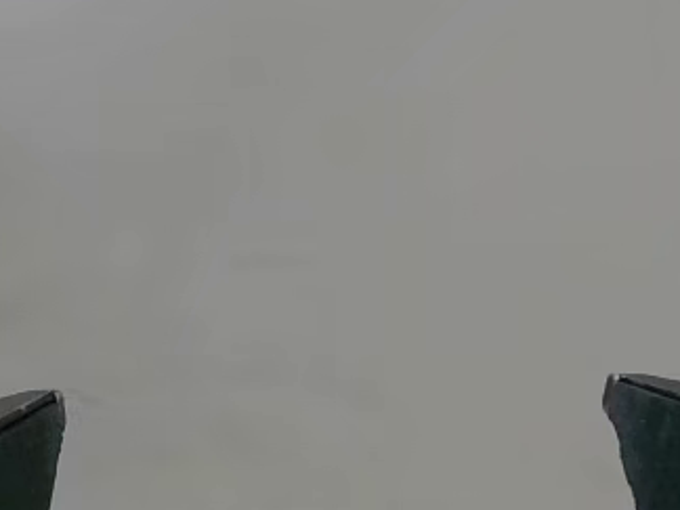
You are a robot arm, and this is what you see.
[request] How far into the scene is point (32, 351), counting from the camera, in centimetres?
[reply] 21
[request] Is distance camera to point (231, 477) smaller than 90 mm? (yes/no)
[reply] No.
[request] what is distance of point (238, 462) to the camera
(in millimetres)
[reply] 184
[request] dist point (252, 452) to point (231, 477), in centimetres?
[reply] 1
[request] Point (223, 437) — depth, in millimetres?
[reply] 190
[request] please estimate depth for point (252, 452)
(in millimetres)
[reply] 187
